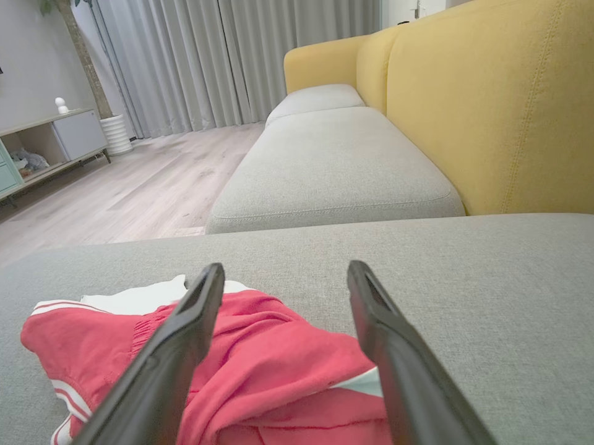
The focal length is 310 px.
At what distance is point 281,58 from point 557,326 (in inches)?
146.46

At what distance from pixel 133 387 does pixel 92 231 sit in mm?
1794

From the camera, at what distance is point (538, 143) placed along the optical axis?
0.511 meters

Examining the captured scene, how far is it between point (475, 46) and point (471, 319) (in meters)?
0.589

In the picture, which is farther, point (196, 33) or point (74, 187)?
point (196, 33)

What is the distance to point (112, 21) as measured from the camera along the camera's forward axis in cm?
333.1

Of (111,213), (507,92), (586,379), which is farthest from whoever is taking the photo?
(111,213)

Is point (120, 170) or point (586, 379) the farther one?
point (120, 170)

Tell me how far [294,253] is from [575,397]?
0.985ft

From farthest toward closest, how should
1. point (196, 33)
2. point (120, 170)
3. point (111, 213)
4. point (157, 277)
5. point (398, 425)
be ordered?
point (196, 33), point (120, 170), point (111, 213), point (157, 277), point (398, 425)

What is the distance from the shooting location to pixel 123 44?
343.2 cm

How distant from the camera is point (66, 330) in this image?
244mm

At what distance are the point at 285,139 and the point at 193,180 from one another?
119.4 cm

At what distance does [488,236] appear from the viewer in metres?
0.409

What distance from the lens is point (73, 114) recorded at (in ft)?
8.153

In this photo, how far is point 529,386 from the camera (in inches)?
8.70

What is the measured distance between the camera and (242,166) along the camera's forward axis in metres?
0.927

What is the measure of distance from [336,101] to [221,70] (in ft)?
7.328

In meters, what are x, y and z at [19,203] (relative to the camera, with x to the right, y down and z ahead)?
(-2.115, -0.151, 2.191)

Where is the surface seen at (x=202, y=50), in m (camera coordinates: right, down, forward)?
(-1.050, -1.888, 3.445)

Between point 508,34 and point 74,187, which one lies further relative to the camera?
point 74,187

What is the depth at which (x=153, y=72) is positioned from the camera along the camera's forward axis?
11.678 ft

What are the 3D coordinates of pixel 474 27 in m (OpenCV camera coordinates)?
(0.359, -0.394, 0.652)
